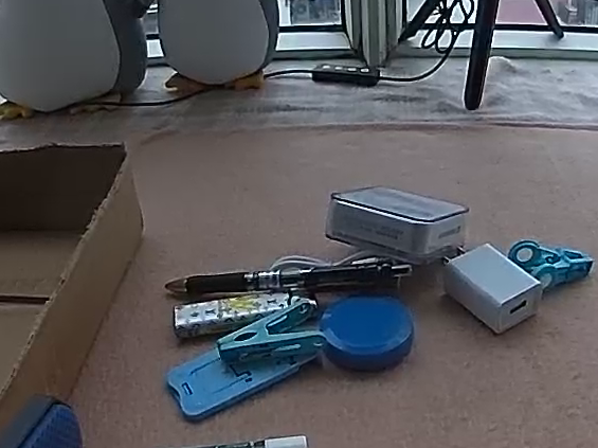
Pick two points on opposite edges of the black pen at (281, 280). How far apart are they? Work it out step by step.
Real span ≈ 15.0 cm
Opposite edges: (166, 290), (412, 270)
Span in pixels = √((412 − 166)² + (290 − 270)²) = 247 px
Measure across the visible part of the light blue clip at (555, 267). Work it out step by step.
Real span ≈ 5.0 cm
Opposite edges: (509, 257), (587, 275)
Span in pixels = √((587 − 509)² + (275 − 257)²) = 80 px
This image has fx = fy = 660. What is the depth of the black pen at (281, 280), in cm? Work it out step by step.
Distance from the camera = focal length × real span ÷ span in pixels = 660 × 15.0 ÷ 247 = 40.1 cm
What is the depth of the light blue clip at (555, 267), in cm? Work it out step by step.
Distance from the camera = focal length × real span ÷ span in pixels = 660 × 5.0 ÷ 80 = 41.2 cm
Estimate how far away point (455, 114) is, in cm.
59.3
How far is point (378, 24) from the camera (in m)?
0.686
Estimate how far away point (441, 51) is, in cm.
71.3
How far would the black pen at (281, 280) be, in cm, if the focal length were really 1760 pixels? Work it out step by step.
Distance from the camera = focal length × real span ÷ span in pixels = 1760 × 15.0 ÷ 247 = 106.9 cm
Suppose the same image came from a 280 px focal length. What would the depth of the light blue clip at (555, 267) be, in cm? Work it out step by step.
Distance from the camera = focal length × real span ÷ span in pixels = 280 × 5.0 ÷ 80 = 17.5 cm
